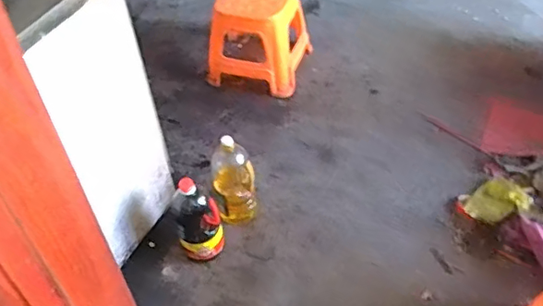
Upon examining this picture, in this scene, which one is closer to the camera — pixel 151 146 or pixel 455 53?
pixel 151 146

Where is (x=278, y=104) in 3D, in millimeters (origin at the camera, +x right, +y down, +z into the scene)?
(23, -165, 1806)

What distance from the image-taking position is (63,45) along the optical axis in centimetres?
99.3

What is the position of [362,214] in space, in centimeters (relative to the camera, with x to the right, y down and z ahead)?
(25.1, 16.8, 150.2)

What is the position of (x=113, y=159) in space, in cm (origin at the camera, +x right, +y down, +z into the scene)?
(-37.3, 1.5, 125.1)

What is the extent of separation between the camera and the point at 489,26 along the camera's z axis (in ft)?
6.69

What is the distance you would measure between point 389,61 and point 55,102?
1.26 meters

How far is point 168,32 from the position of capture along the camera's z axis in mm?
2206

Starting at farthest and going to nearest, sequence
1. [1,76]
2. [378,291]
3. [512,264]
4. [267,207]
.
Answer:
1. [267,207]
2. [512,264]
3. [378,291]
4. [1,76]

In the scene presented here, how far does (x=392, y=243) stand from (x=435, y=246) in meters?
0.11

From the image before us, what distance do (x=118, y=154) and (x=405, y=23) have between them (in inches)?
51.83

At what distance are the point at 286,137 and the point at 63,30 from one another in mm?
880

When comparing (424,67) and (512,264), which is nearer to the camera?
(512,264)

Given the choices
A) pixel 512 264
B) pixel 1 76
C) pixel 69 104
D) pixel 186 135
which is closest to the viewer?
pixel 1 76

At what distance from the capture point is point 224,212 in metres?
1.47

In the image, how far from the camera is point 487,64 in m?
1.90

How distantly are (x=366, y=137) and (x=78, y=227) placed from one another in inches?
44.89

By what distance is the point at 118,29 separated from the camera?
3.668 feet

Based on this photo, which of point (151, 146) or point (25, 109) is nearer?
point (25, 109)

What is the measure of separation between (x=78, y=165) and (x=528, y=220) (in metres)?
1.08

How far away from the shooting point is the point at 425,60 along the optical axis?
6.345ft

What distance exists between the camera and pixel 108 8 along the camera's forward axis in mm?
1061

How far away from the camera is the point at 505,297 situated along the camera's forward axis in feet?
4.35
